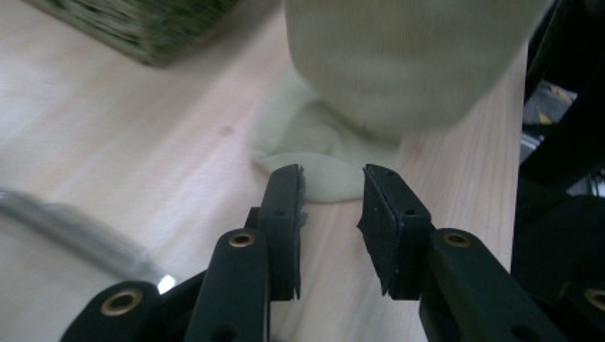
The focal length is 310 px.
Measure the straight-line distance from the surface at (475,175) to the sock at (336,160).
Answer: Roughly 88 millimeters
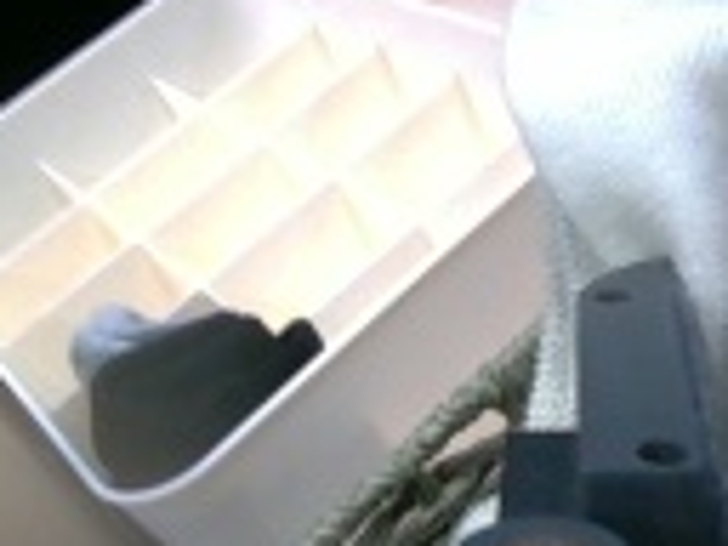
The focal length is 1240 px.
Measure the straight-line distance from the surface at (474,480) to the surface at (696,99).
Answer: Roughly 141 millimeters
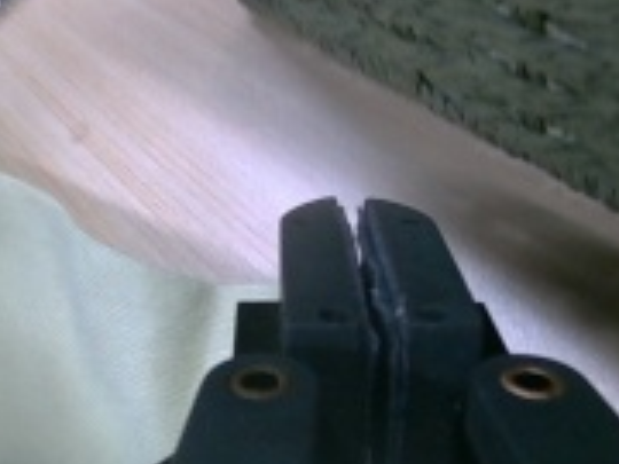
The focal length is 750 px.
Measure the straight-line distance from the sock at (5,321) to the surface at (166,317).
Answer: Roughly 42 millimeters
